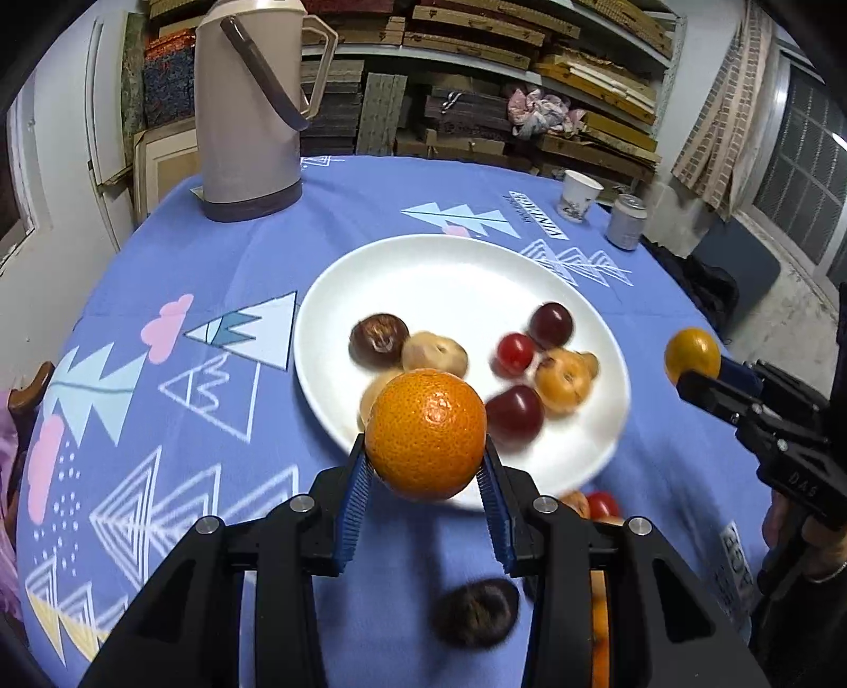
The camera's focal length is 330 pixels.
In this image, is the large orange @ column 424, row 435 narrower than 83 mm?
yes
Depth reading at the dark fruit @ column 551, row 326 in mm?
248 mm, roughly.
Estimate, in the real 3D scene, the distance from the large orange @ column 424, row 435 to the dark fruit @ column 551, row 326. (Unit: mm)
They're about 192 mm apart.
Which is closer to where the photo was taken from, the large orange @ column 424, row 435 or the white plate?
I'd say the large orange.
